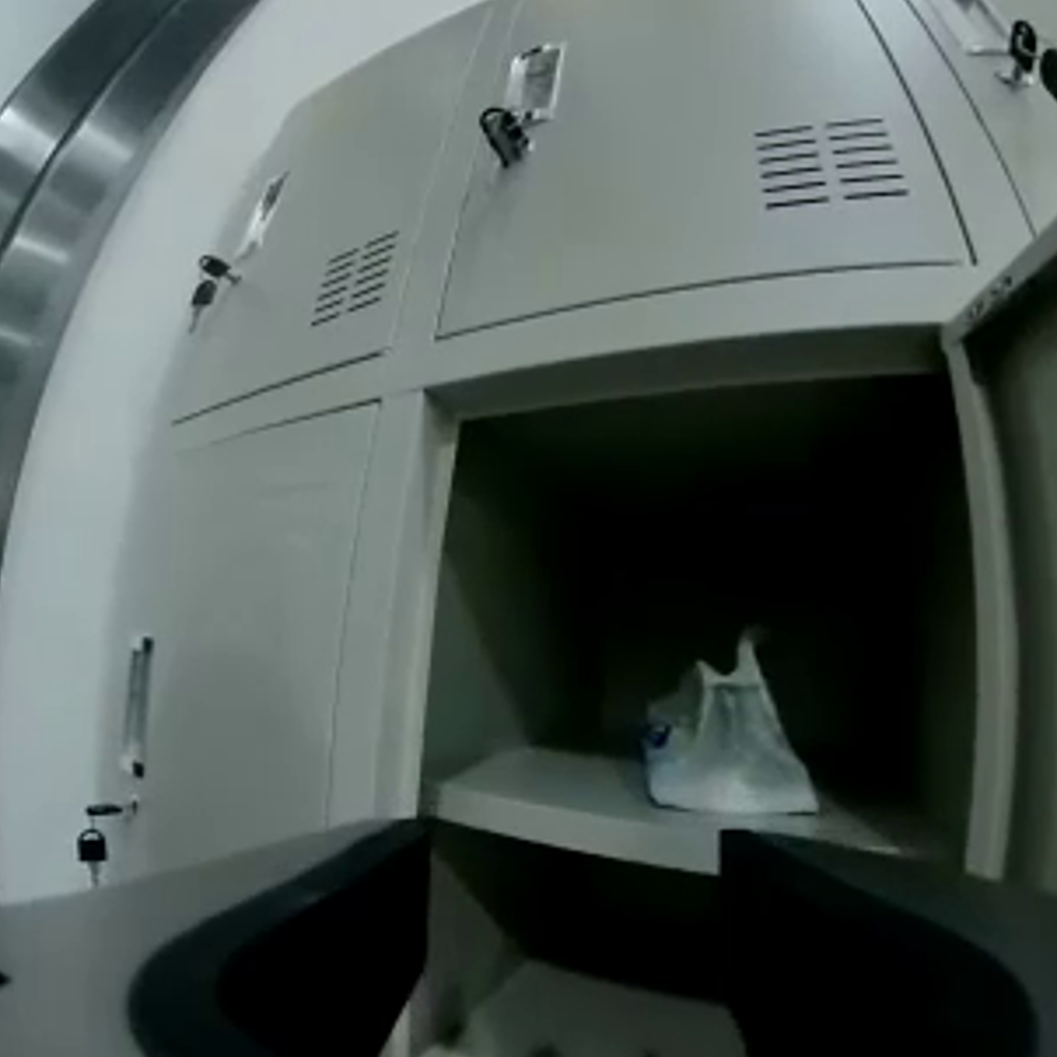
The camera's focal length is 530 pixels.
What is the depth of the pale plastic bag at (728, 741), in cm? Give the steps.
Physical size ≈ 8.1 cm
Opposite edges: (644, 774), (781, 721)
Size in the image = sqrt((781 - 644)^2 + (774 - 721)^2) = 147 px
Depth = focal length * physical size / size in the image = 530 * 8.1 / 147 = 29.2 cm
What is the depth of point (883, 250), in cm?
18.6
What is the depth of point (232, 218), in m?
0.43
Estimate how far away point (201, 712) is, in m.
0.29
